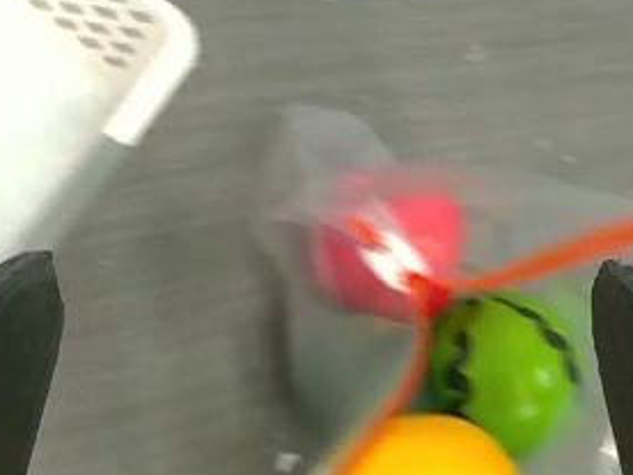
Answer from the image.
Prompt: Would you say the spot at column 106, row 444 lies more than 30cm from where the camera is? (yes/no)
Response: Yes.

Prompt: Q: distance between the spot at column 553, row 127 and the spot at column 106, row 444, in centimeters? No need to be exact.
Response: Approximately 33cm.

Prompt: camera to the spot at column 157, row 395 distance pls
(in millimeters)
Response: Approximately 430mm.

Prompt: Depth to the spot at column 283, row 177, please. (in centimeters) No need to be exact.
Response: Approximately 48cm.

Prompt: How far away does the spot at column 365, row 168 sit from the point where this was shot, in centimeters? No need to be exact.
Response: Approximately 49cm.

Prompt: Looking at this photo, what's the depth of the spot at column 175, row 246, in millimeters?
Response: Approximately 449mm.

